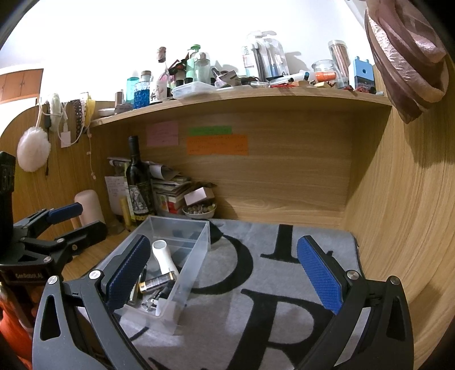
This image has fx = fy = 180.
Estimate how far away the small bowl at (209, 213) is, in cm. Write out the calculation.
Real size ≈ 8.9 cm
Edges: (186, 215), (215, 211)
Size in pixels = √((215 − 186)² + (215 − 211)²) = 29 px
Depth = focal length × real size ÷ size in pixels = 180 × 8.9 ÷ 29 = 55.2 cm
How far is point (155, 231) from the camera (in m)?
0.429
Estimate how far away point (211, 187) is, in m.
0.587
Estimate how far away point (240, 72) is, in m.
0.435
